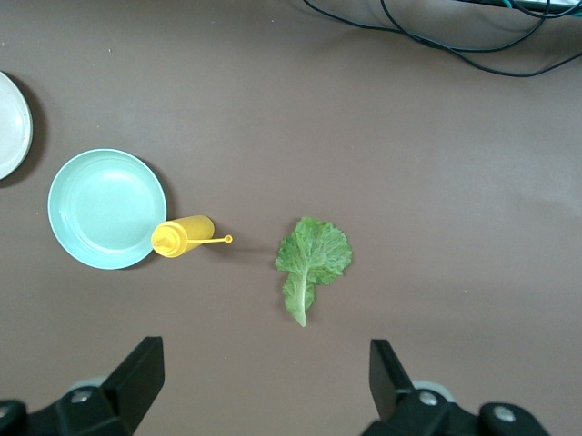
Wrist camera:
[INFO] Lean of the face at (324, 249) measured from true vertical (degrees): 78
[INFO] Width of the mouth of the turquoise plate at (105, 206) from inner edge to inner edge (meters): 0.18
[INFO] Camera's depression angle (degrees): 85
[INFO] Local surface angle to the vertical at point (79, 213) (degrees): 84
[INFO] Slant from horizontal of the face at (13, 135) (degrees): 3
